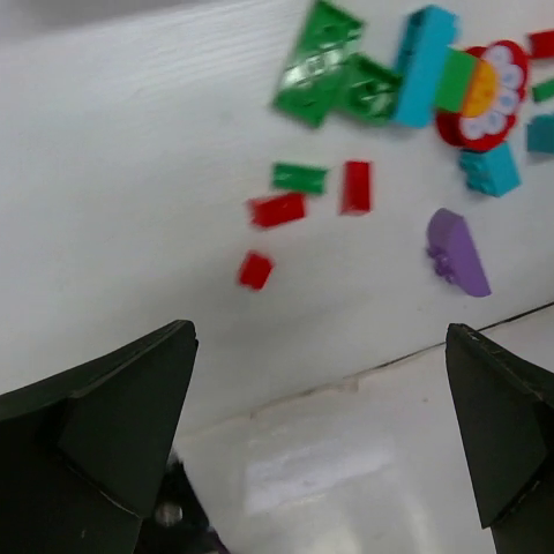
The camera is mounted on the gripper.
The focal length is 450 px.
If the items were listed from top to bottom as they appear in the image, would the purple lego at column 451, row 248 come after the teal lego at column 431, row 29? yes
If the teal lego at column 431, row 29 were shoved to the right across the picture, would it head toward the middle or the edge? the edge
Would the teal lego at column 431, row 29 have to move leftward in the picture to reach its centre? yes
